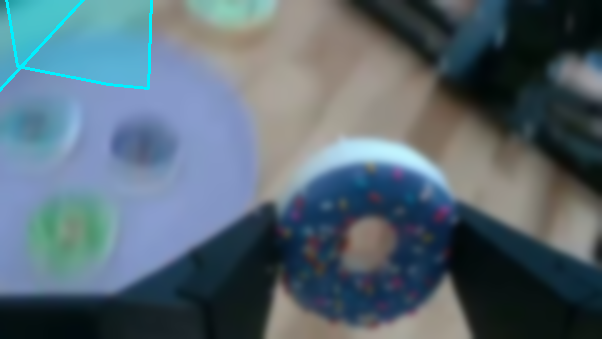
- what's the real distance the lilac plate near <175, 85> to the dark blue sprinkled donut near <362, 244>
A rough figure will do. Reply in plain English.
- 10 in
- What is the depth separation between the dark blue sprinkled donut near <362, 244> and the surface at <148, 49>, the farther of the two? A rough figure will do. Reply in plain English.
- Close to 8 in.
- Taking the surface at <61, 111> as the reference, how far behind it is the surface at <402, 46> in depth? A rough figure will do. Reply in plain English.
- Close to 4 in.
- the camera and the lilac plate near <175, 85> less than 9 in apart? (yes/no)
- No.
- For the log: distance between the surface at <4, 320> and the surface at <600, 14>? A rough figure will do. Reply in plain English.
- roughly 15 in
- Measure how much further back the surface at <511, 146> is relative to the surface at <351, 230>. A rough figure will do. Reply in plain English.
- Roughly 11 in.
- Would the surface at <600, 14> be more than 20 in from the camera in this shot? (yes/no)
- No.
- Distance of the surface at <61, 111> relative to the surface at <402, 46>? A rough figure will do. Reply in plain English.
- Roughly 11 in in a straight line.
